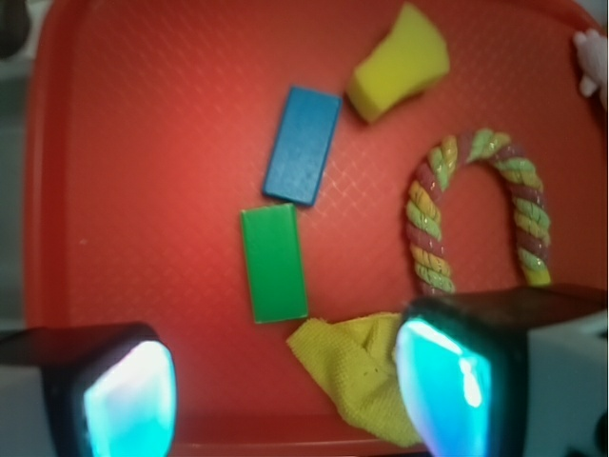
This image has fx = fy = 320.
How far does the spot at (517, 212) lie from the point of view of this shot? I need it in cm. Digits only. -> 17.6
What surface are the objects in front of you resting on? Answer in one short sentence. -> They are resting on a red tray with a textured surface.
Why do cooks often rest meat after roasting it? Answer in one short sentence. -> Resting helps the meat keep its juices when it is cut.
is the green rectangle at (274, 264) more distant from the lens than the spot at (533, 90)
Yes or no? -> No.
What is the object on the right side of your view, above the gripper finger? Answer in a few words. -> A twisted, candy-cane-shaped object
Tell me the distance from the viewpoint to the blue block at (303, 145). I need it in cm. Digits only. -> 16.1
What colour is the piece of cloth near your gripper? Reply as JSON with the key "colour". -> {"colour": "yellow"}
